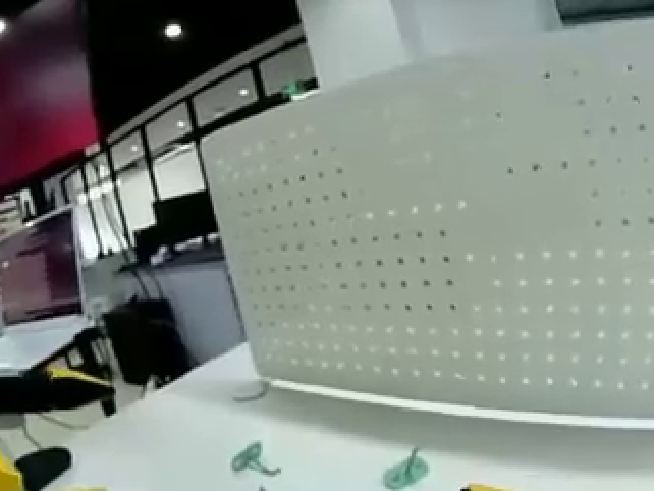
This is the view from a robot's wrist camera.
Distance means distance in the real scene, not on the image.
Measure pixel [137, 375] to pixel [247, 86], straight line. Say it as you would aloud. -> Two hundred ninety-seven centimetres.
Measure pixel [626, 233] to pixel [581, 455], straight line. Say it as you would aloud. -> Twenty centimetres.
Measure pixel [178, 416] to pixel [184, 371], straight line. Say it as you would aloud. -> Two hundred twenty-two centimetres.
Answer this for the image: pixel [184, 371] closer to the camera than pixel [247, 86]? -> Yes.
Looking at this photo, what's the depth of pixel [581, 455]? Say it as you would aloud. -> Thirty-one centimetres.
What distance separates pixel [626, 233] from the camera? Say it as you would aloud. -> Thirty-one centimetres.
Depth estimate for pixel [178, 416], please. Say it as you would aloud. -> Fifty-five centimetres.
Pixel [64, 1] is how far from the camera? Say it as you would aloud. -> Fifty-eight centimetres.
